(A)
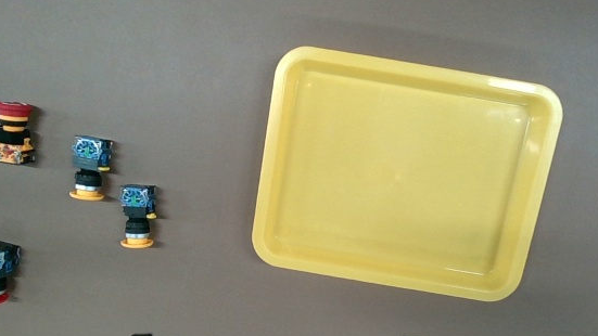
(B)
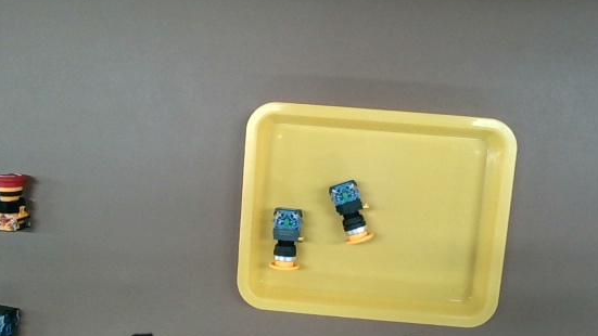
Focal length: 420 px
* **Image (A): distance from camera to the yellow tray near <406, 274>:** 21 inches
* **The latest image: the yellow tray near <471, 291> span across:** 13 inches
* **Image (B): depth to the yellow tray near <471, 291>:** 22 inches
